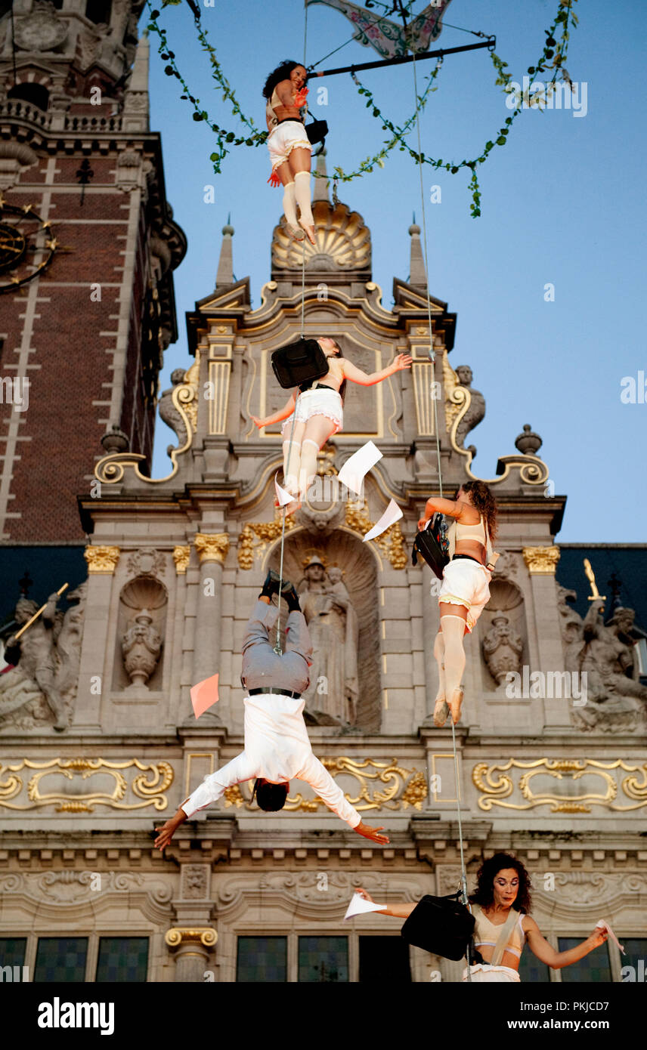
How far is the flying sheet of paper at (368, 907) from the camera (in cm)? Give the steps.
Endpoints: (344, 916), (386, 906)
True size: about 33.8 cm
Size in pixels = sqrt((386 - 344)^2 + (916 - 906)^2) = 43 px
Focal length: about 1570 px
Depth = focal length * true size / size in pixels = 1570 * 33.8 / 43 = 1234.1 cm
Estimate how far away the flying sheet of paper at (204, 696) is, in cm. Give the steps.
Endpoints: (218, 673), (196, 718)
True size: about 44.0 cm
Size in pixels = sqrt((218 - 196)^2 + (718 - 673)^2) = 50 px
Depth = focal length * true size / size in pixels = 1570 * 44.0 / 50 = 1381.6 cm
